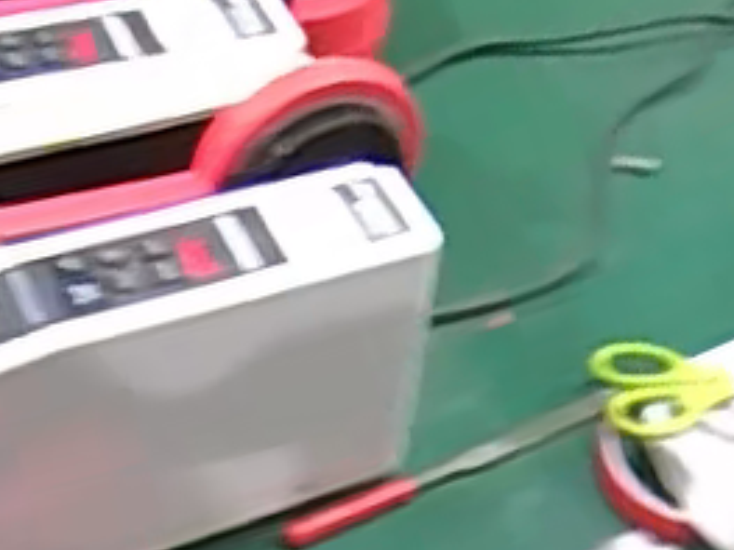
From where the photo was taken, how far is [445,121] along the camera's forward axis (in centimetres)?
87.3

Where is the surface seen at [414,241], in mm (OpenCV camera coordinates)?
(19, -13, 615)

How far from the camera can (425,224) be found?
62.1cm

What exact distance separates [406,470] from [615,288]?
0.557 ft

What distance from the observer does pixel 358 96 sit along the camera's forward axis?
0.641 metres

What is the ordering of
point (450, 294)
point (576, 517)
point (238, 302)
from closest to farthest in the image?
point (238, 302), point (576, 517), point (450, 294)

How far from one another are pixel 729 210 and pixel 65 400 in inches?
16.22

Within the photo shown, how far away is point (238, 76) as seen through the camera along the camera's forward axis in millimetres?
679

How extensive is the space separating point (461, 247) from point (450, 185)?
0.051m

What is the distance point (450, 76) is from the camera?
2.980 ft

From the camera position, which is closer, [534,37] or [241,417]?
[241,417]

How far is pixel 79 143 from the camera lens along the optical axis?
0.649 meters

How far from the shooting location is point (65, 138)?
64.6cm

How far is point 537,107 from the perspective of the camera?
897 mm

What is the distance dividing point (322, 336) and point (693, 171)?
1.080 feet

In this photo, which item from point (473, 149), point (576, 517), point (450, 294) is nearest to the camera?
point (576, 517)

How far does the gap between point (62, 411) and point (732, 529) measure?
0.947ft

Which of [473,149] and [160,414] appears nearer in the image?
[160,414]

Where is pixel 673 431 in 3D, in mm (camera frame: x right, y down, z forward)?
(140, 71, 716)

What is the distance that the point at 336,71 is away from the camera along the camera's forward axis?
64.2cm

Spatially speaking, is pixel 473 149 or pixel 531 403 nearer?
pixel 531 403

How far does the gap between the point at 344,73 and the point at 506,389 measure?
0.644ft

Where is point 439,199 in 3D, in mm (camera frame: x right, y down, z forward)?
(38, -40, 828)
